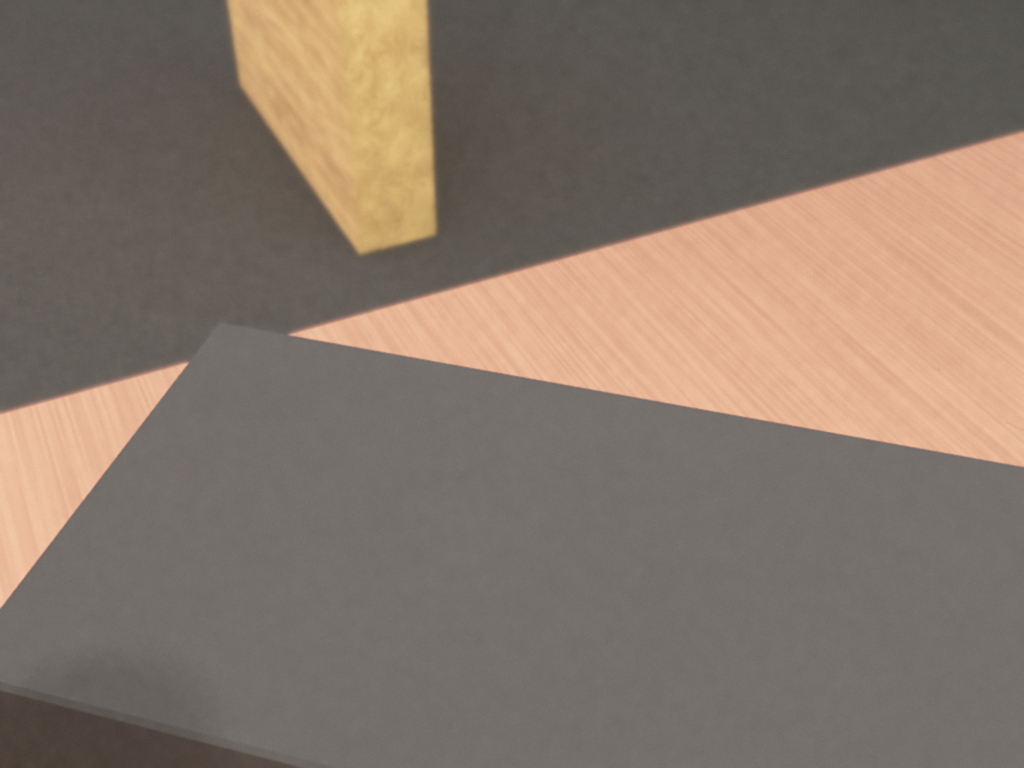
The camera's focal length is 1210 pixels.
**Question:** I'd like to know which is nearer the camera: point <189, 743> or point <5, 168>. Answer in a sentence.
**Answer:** Pretty sure it's point <189, 743>.

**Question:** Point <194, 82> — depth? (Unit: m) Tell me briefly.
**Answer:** Depth: 2.02 m.

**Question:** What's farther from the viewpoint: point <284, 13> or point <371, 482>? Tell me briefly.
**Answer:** Point <284, 13>, by depth.

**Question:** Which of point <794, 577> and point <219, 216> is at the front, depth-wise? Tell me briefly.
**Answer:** Looks like point <794, 577>.

